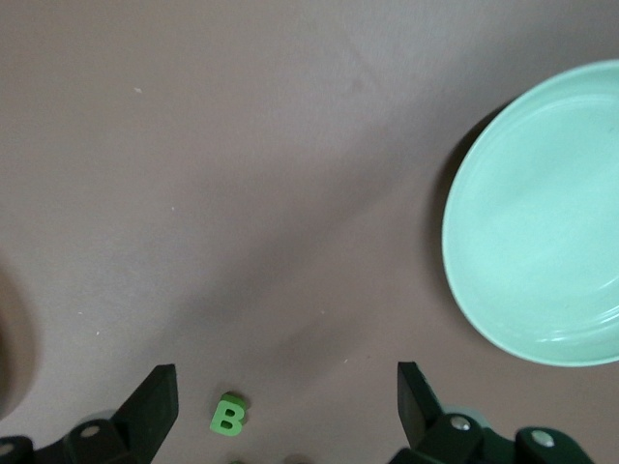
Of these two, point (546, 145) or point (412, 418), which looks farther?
point (546, 145)

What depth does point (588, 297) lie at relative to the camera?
271mm

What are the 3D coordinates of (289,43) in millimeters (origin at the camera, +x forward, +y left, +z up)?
(237, 14, 121)

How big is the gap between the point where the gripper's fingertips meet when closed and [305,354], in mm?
129

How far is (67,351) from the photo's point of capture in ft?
0.95

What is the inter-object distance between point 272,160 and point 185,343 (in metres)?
0.15

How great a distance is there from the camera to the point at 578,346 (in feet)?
0.87

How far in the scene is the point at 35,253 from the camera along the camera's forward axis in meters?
0.27

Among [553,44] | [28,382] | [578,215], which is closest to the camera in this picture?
[553,44]

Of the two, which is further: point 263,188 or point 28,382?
point 28,382

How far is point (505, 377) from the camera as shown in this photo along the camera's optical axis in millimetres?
292

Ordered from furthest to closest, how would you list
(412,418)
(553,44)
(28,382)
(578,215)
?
(28,382), (578,215), (553,44), (412,418)

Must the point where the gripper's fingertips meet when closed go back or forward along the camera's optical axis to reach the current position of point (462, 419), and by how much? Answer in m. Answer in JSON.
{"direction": "back", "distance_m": 0.060}

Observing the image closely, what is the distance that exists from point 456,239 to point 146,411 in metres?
0.21

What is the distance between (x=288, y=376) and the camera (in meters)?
0.29

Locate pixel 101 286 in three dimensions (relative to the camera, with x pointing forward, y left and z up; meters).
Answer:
(0.277, 0.157, -0.040)

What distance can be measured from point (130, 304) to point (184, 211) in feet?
0.28

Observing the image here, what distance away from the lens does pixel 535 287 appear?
0.27 m

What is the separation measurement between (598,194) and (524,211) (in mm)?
51

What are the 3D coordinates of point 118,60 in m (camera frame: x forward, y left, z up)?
(0.241, 0.125, 0.113)

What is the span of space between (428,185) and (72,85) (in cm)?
24.7

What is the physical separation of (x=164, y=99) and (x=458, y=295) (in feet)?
0.77

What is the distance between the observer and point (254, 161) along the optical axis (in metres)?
0.26

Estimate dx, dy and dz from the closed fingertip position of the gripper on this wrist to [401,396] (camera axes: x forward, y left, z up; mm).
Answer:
(-23, -45, -2)

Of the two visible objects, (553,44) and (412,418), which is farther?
(553,44)

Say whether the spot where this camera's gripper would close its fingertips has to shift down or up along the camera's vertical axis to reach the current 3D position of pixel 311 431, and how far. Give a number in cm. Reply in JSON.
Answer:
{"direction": "down", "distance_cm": 10.3}

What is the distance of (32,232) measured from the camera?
0.879 feet
